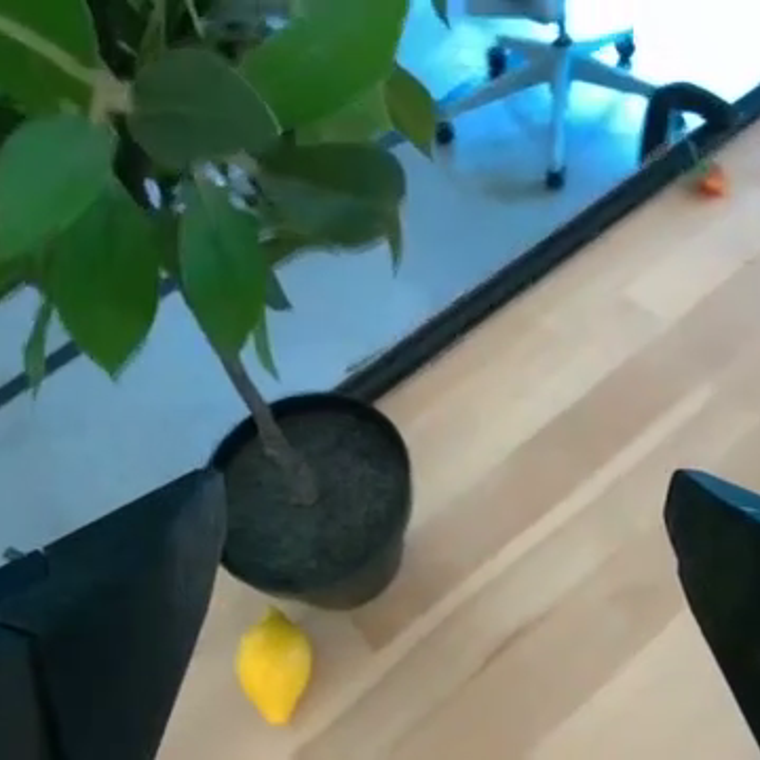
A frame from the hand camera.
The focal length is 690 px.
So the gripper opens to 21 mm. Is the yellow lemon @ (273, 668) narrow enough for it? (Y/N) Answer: N
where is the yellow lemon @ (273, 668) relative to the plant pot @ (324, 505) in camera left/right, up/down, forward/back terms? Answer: left 31 mm, down 98 mm, forward 11 mm
